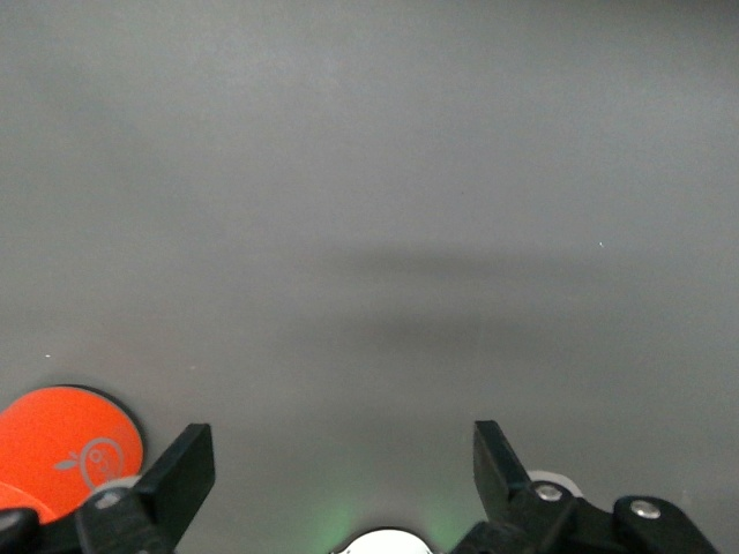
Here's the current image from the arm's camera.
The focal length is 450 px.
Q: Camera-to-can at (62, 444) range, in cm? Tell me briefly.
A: Around 50.5 cm.
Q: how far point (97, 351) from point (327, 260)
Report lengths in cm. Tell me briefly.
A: About 32.7 cm apart.
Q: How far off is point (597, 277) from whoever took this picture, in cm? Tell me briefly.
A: Approximately 57.4 cm.
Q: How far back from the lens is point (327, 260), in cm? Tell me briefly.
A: About 55.3 cm from the camera.
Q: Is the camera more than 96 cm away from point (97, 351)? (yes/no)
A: No
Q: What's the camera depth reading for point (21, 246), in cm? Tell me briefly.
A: 53.3 cm.
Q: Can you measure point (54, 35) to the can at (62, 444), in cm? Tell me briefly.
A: 44.6 cm or so.
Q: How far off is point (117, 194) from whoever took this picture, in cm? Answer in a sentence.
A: Its depth is about 51.9 cm.
